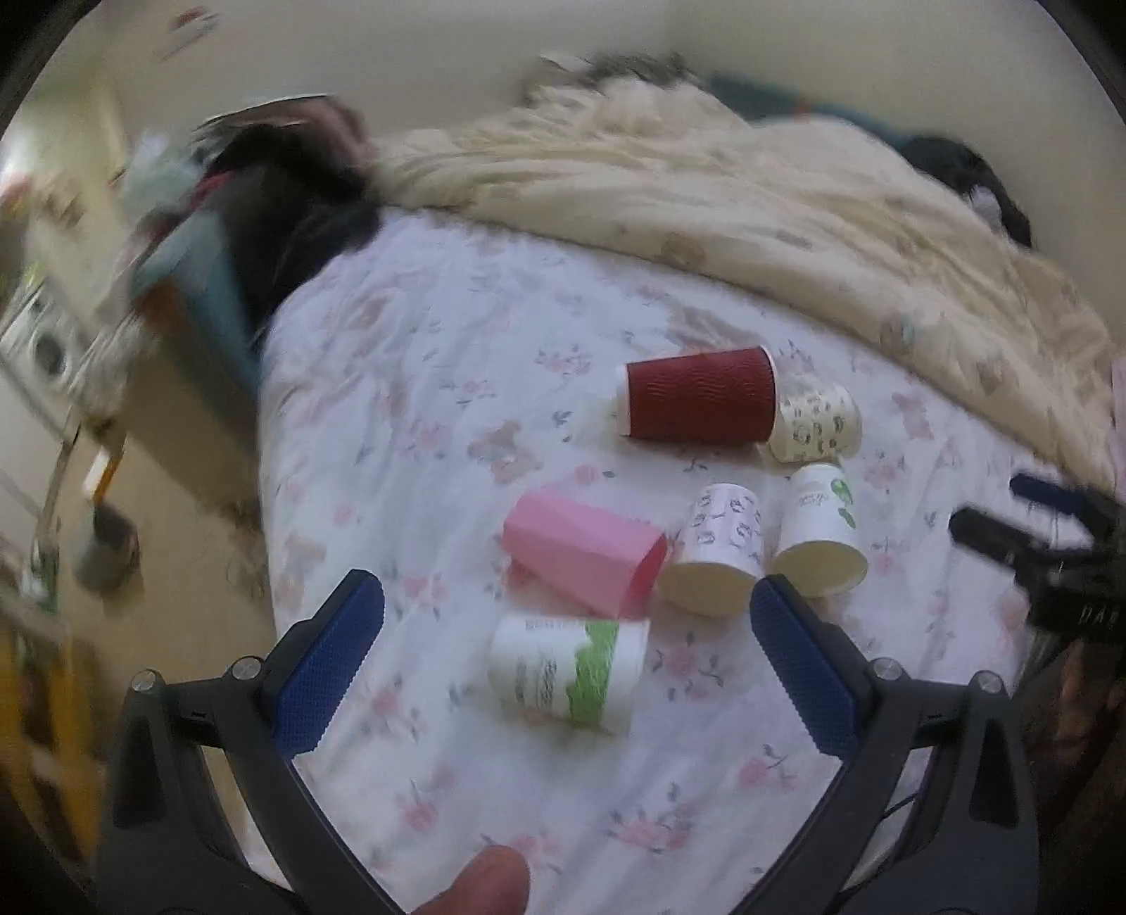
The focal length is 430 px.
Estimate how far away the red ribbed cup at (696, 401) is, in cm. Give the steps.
Actual size ~ 7.1 cm
Opposite edges: (692, 354), (701, 443)
Size in pixels = sqrt((701 - 692)**2 + (443 - 354)**2) = 89 px
Depth = focal length * actual size / size in pixels = 430 * 7.1 / 89 = 34.3 cm
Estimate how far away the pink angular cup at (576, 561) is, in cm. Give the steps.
Actual size ~ 5.6 cm
Opposite edges: (566, 594), (595, 508)
Size in pixels = sqrt((595 - 566)**2 + (594 - 508)**2) = 91 px
Depth = focal length * actual size / size in pixels = 430 * 5.6 / 91 = 26.5 cm
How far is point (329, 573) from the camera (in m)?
0.276
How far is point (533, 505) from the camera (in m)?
0.281
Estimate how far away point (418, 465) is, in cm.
35.0
